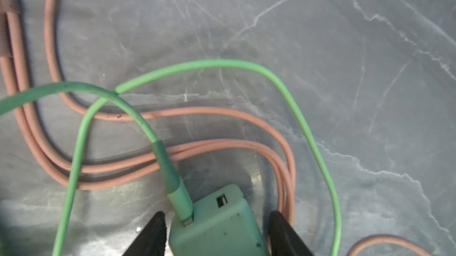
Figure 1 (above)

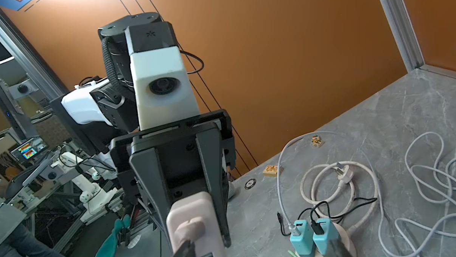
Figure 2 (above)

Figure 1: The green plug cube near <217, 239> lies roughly 0.8 centimetres from the fingertips.
